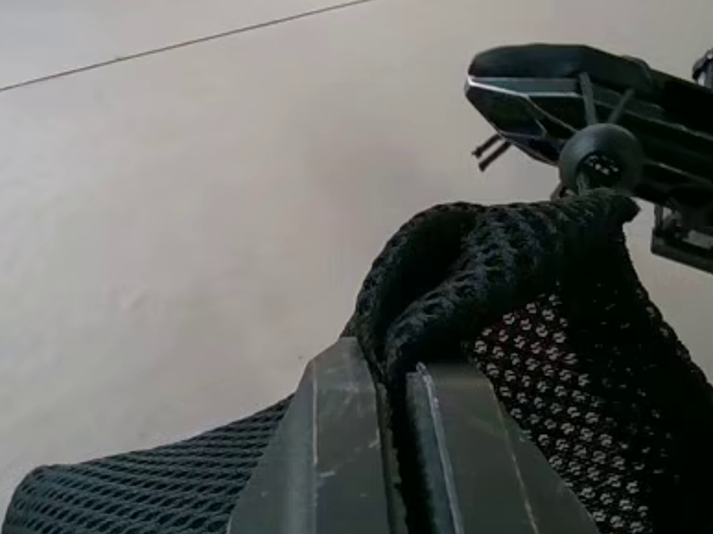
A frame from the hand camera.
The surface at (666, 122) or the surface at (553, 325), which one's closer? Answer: the surface at (553, 325)
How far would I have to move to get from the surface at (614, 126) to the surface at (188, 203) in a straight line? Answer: 12.5 cm
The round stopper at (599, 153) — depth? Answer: 19.0 cm
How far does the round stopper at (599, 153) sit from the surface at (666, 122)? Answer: 3.0 cm
